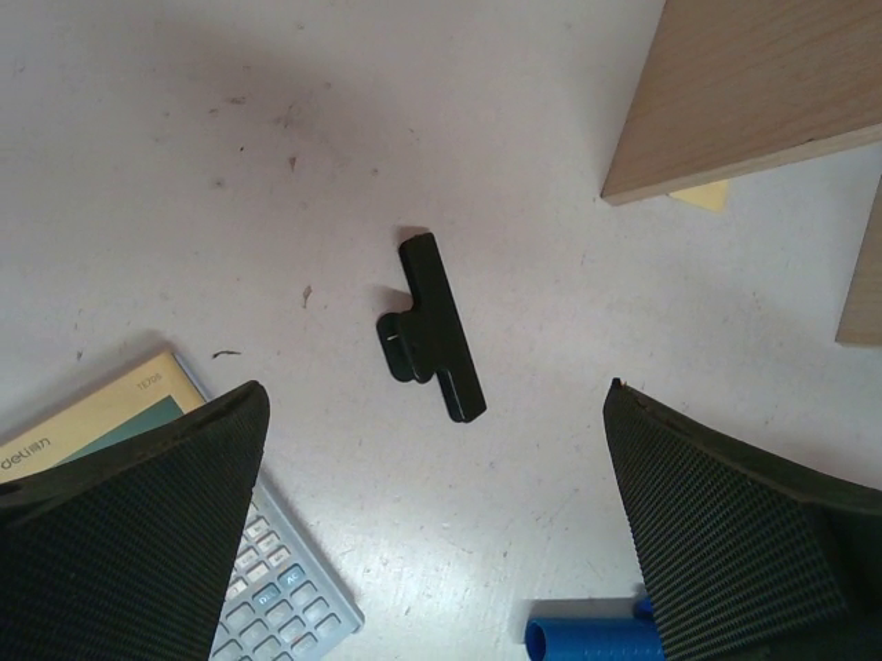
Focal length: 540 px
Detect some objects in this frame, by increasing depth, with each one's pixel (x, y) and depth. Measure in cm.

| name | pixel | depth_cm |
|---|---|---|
| desktop calculator | [284, 602] | 24.6 |
| black bag clip | [422, 342] | 26.9 |
| yellow sticky note | [713, 196] | 36.0 |

